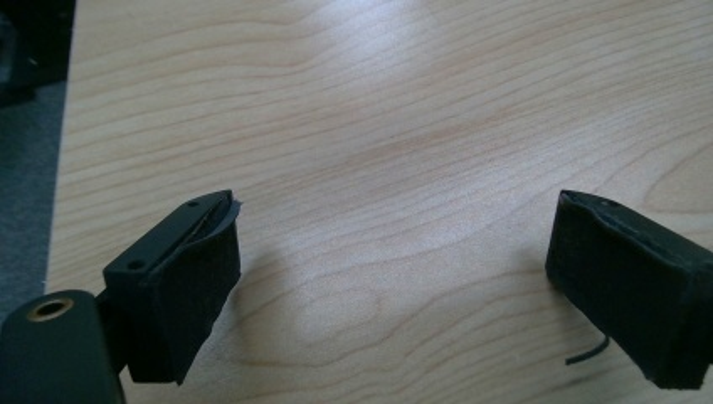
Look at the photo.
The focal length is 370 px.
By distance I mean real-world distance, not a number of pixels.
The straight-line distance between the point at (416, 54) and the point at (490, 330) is 4 inches.
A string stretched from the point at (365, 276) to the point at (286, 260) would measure 1 inch.
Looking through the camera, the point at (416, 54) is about 6 inches away.
